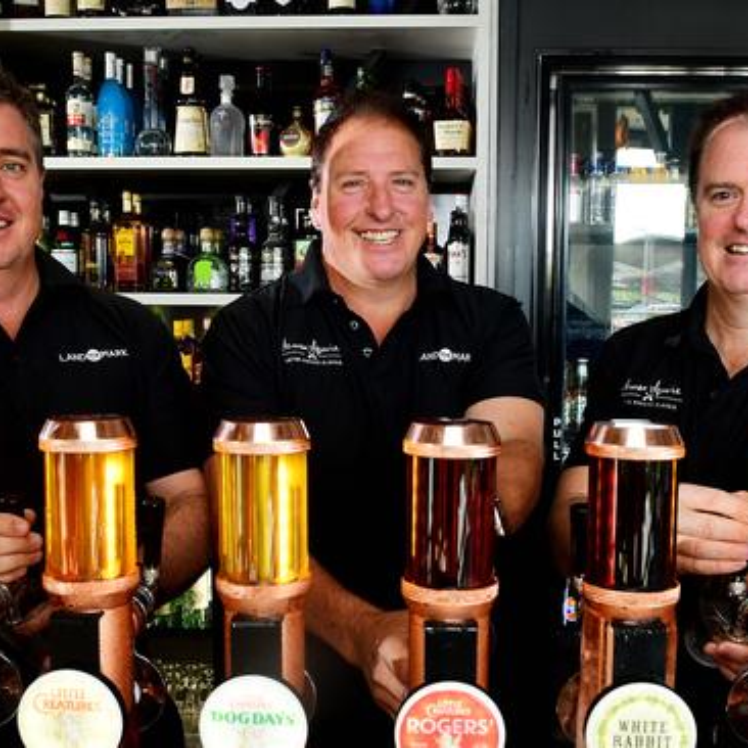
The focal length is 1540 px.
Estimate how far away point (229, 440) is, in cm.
152.5
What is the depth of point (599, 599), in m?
1.518
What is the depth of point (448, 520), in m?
1.527
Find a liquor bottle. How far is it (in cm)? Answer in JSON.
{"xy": [191, 111], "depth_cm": 361.9}
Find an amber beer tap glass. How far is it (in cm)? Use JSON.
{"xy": [92, 532], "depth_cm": 153.0}
